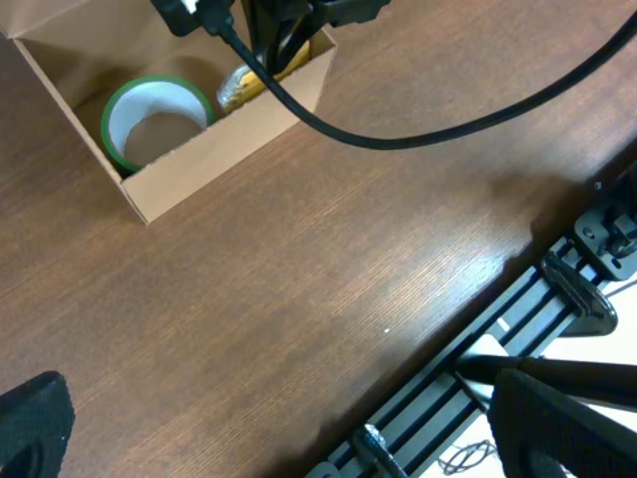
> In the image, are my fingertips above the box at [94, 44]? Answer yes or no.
no
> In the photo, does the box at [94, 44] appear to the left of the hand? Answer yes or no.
yes
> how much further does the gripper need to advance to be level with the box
316 mm
